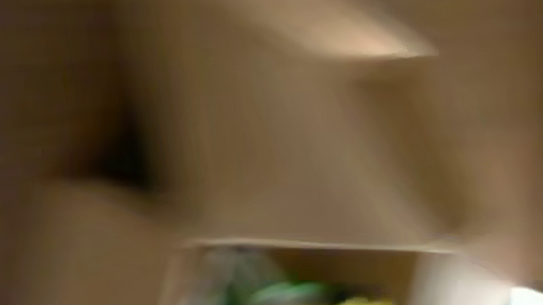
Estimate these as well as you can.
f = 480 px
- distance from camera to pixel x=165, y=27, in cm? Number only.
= 24.2
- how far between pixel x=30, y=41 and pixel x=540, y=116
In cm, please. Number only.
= 65.6
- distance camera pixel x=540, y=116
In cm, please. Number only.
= 64.6
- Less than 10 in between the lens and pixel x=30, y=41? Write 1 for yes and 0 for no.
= 1
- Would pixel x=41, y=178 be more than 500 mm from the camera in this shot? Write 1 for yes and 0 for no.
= 0
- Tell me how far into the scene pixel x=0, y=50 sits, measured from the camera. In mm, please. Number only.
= 200
